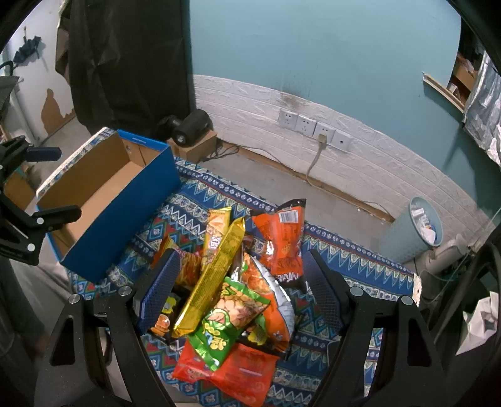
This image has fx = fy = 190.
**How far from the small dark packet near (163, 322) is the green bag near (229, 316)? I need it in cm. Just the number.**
11.1

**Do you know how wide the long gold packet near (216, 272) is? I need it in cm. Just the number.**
3.2

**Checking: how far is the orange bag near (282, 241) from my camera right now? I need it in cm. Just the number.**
28.9

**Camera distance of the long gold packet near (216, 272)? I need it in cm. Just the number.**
27.3

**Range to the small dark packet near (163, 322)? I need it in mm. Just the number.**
237

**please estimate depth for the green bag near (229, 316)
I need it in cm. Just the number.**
22.1

